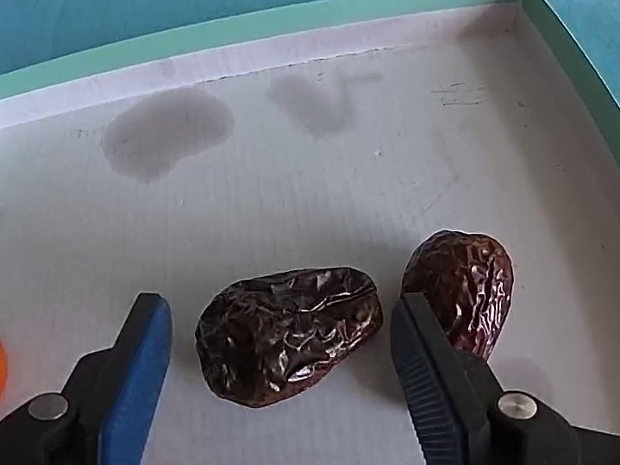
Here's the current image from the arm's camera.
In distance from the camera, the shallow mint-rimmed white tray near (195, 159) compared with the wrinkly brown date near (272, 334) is farther.
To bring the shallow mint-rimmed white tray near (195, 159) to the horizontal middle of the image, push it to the right.
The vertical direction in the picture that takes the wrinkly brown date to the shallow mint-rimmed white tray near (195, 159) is up.
